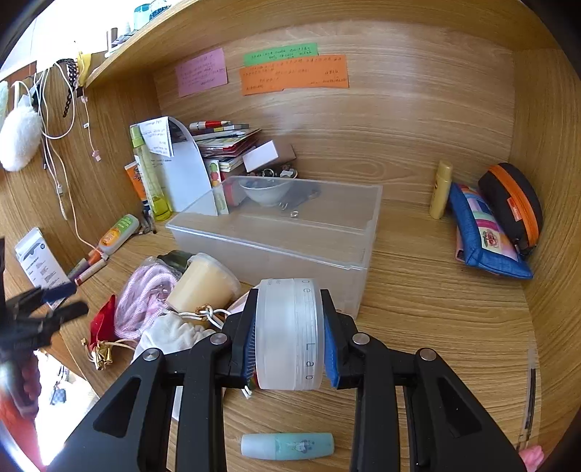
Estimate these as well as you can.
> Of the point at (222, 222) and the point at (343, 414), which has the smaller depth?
The point at (343, 414).
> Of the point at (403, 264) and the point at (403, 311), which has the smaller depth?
The point at (403, 311).
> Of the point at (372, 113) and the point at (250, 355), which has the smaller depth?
The point at (250, 355).
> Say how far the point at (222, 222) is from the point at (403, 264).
Roughly 0.302 meters.
